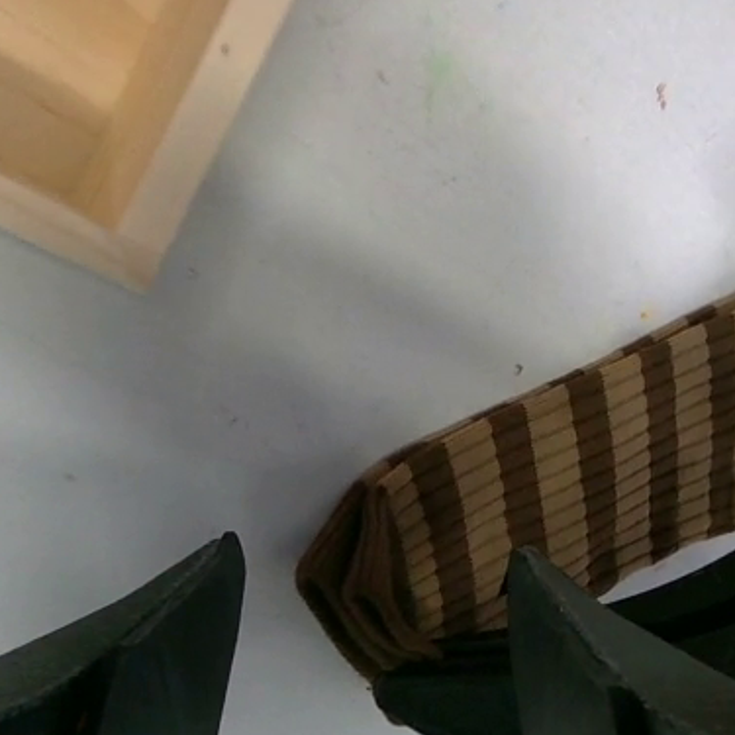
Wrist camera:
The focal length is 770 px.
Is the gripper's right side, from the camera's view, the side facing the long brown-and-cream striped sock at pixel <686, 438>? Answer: yes
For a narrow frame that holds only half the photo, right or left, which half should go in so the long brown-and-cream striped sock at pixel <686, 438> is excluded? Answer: left
